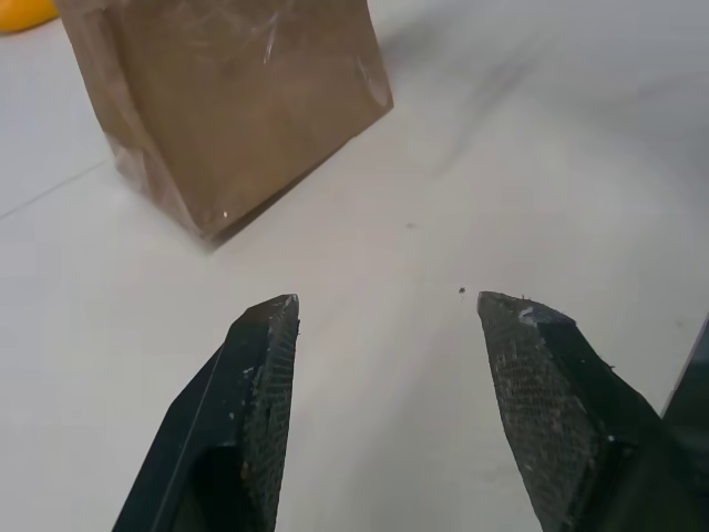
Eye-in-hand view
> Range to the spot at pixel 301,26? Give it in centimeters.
Maybe 29.1 cm.
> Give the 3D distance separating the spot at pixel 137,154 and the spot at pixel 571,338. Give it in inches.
roughly 10.6 in
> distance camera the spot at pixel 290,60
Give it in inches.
The spot at pixel 290,60 sits about 11.5 in away.
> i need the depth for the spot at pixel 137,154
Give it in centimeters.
26.7 cm or so.
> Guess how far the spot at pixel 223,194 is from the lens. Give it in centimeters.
The spot at pixel 223,194 sits about 27.9 cm away.
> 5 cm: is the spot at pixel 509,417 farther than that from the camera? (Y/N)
Y
